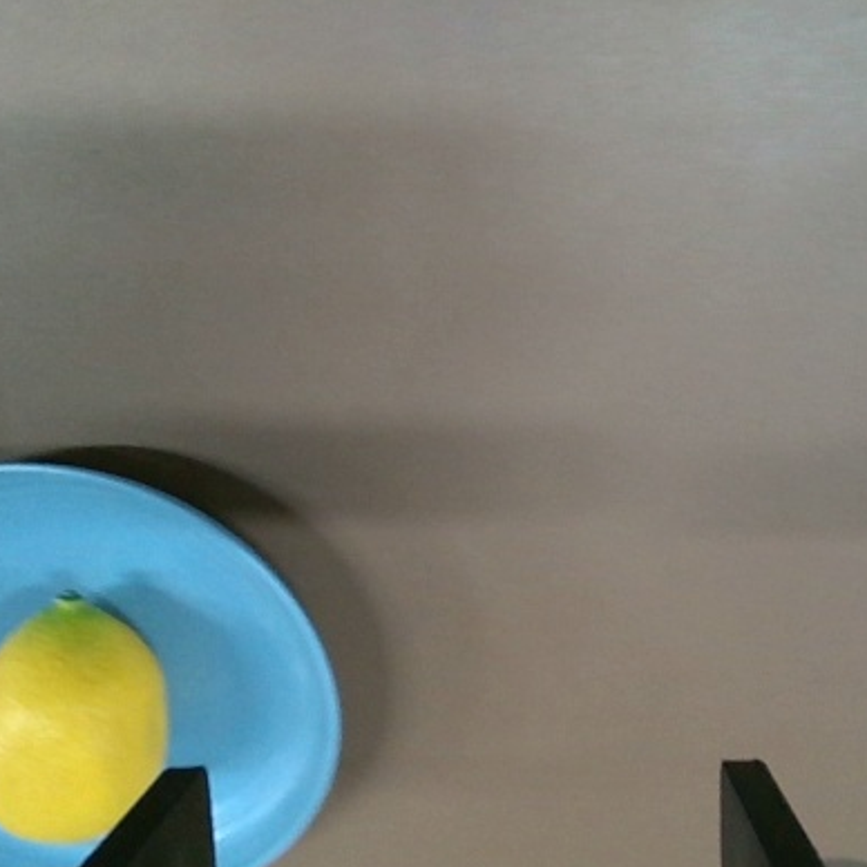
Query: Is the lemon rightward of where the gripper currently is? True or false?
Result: False
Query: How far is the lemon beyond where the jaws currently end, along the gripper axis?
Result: 117 mm
